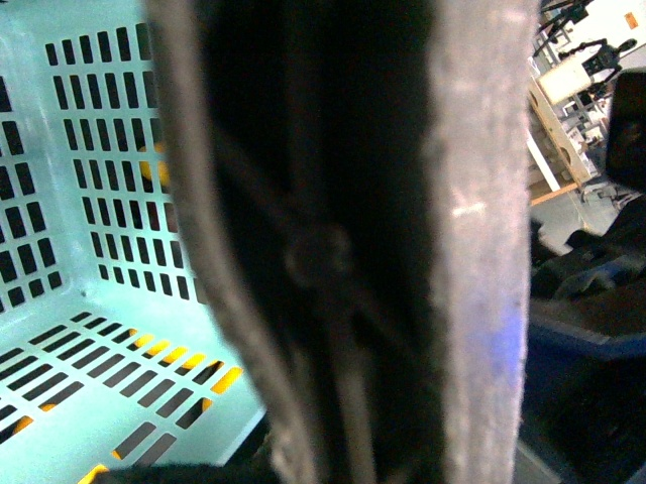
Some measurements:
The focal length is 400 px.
Operator: Of the two, point (49,47) and point (98,315), which one is farther back?
(a) point (49,47)
(b) point (98,315)
Robot: b
Operator: Point (41,385) — depth?
(a) 49.3 centimeters
(b) 26.2 centimeters
Robot: b
Operator: Seen from the camera, which is farther off, point (91,16) or point (19,317)?
(a) point (91,16)
(b) point (19,317)
Robot: b
Operator: Tell me how far into the scene point (57,333) sits, measured from the camera.
(a) 54.7 centimeters
(b) 97.8 centimeters
(c) 30.6 centimeters
(d) 174.9 centimeters
Robot: c
Operator: Depth to point (34,98), please.
(a) 27.7 centimeters
(b) 13.1 centimeters
Robot: a
Operator: So how far is point (34,98) from point (19,317)?
(a) 15.9 centimeters
(b) 25.7 centimeters
Robot: a
